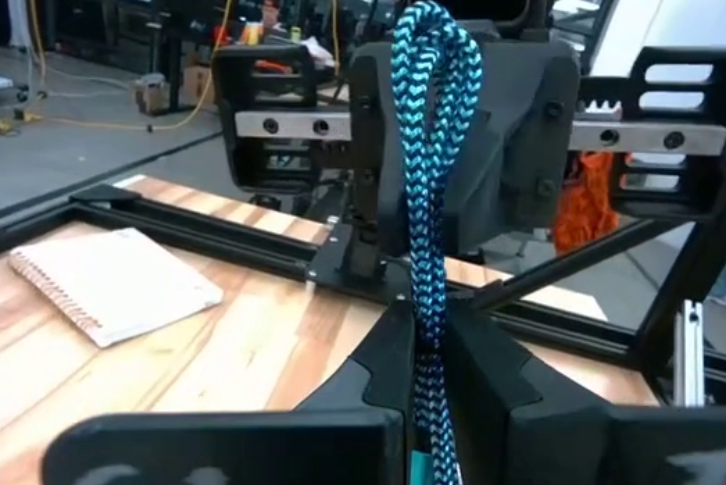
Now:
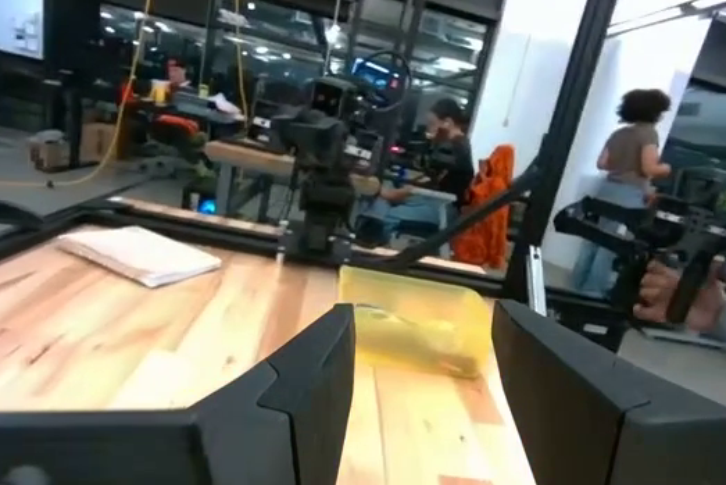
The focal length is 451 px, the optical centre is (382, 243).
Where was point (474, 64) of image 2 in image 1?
[596, 4]
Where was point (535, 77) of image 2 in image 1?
[678, 18]
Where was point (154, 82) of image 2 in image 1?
[248, 24]
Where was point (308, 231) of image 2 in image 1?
[353, 249]
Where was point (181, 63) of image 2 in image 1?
[279, 3]
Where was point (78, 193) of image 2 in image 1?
[174, 138]
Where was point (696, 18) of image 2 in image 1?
out of view
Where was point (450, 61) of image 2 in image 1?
[567, 1]
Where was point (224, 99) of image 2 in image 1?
[316, 43]
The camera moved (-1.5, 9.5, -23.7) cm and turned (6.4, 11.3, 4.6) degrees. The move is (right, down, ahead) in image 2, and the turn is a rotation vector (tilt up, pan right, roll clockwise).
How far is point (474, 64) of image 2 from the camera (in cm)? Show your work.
Match in image 1: (596, 4)
Lens distortion: small
Without the rotation = (596, 4) rotated by (-6.4, -11.3, -4.6) degrees = (472, 67)
Shift in y = 67 - 64 = 3 px, too small to triangulate
Depth by eye: about 456.6 cm
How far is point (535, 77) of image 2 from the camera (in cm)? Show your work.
Match in image 1: (678, 18)
Lens distortion: small
Without the rotation = (678, 18) rotated by (-6.4, -11.3, -4.6) degrees = (540, 79)
Shift in x = 540 - 535 = 5 px, too small to triangulate
Depth by eye: about 438.7 cm
